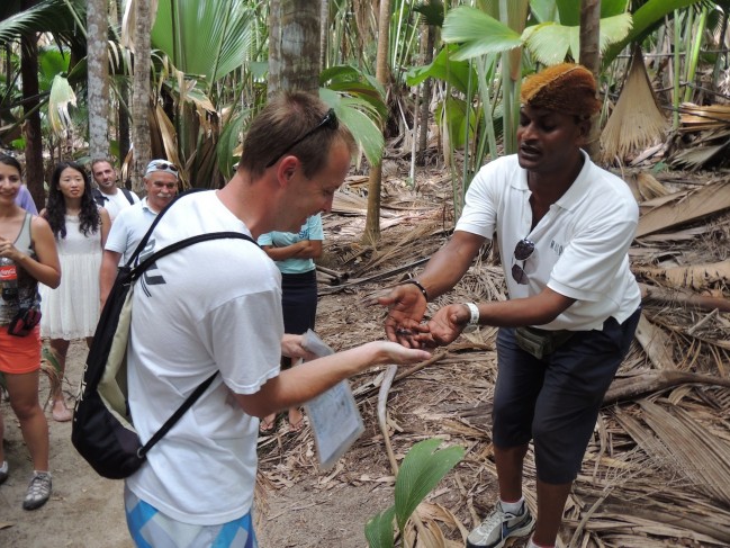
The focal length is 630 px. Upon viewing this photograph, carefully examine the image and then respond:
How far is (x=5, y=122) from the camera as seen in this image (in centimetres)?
1139

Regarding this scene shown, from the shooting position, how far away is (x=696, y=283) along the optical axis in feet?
15.0

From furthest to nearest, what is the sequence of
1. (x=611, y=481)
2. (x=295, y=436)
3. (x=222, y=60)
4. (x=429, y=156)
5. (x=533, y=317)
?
(x=429, y=156)
(x=222, y=60)
(x=295, y=436)
(x=611, y=481)
(x=533, y=317)

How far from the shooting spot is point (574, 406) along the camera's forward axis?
7.98 feet

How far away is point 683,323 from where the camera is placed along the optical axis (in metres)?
4.29

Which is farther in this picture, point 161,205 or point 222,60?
point 222,60

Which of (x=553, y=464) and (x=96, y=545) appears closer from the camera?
(x=553, y=464)

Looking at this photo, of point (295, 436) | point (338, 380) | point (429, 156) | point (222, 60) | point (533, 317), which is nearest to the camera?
point (338, 380)

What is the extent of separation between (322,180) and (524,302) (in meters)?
1.02

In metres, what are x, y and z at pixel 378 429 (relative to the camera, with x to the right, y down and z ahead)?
(0.08, 0.97, 3.93)

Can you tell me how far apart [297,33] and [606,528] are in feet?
9.46

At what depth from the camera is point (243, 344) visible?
1.35 meters

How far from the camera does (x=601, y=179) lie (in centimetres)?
230

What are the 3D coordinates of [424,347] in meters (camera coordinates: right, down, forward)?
(0.22, 0.27, 2.30)

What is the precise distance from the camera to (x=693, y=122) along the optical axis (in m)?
7.27

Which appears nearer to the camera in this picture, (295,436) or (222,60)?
(295,436)

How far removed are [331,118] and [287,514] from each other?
99.9 inches

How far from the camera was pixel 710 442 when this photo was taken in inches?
123

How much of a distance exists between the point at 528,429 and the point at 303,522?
52.8 inches

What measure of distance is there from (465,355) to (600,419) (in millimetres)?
1230

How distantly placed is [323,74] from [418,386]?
3412 mm

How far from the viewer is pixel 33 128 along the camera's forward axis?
8.30 meters

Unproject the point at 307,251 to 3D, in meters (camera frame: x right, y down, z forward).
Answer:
(-0.36, -0.14, 3.98)
